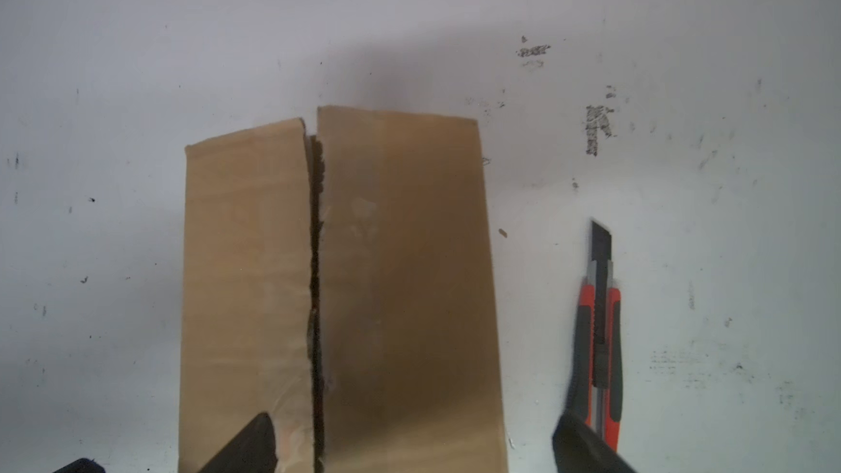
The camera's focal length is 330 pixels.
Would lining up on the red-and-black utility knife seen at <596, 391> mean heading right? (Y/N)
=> Y.
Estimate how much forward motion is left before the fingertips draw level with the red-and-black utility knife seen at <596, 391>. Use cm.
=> 12.0cm from the fingertips.
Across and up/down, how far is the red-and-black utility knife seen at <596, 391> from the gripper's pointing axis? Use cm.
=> It's 14.7cm right and 13.0cm down.
